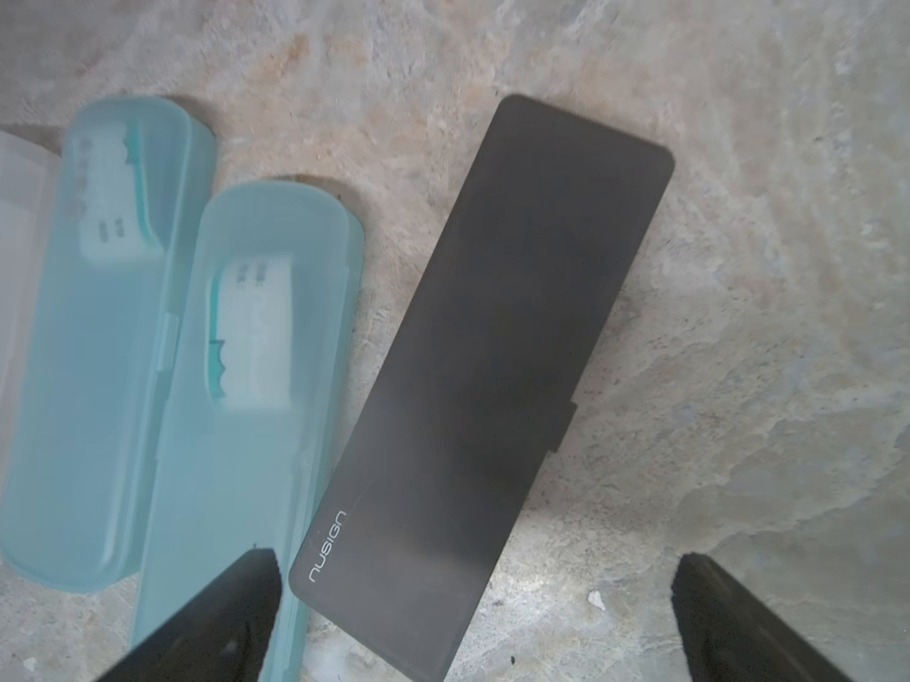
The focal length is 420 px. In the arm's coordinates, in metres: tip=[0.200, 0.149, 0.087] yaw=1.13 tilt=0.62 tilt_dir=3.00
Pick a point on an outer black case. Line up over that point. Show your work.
Outer black case: at (469, 410)
Spot straight below the gripper: (513, 496)
Gap right in the picture ≈ -0.016 m
Gap up in the picture ≈ 0.029 m
Picture right, in the arm's axes = (cos(yaw), sin(yaw)) = (cos(1.13), sin(1.13)) = (0.427, 0.904)
Picture up, in the arm's axes = (-sin(yaw), cos(yaw)) = (-0.904, 0.427)
Move = gap right · picture right + gap up · picture up = -0.016 · (0.427, 0.904) + 0.029 · (-0.904, 0.427) = (-0.033, -0.002) m
Target = tip + move = (0.200, 0.149) + (-0.033, -0.002) = (0.167, 0.147) m
Distance to move = √((-0.033)² + (-0.002)²) = 0.033 m
Lined up before the move (within 0.02 m)? 0.033 ≥ 0.02, so no
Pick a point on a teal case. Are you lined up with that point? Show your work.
Teal case: at (279, 252)
Spot straight below the gripper: (513, 496)
Gap right in the picture ≈ -0.104 m
Gap up in the picture ≈ 0.092 m
Picture right, in the arm's axes = (cos(yaw), sin(yaw)) = (cos(1.13), sin(1.13)) = (0.427, 0.904)
Picture up, in the arm's axes = (-sin(yaw), cos(yaw)) = (-0.904, 0.427)
Move = gap right · picture right + gap up · picture up = -0.104 · (0.427, 0.904) + 0.092 · (-0.904, 0.427) = (-0.128, -0.055) m
Target = tip + move = (0.200, 0.149) + (-0.128, -0.055) = (0.072, 0.094) m
Distance to move = √((-0.128)² + (-0.055)²) = 0.139 m
Lined up (within 0.02 m)? 0.139 ≥ 0.02, so no
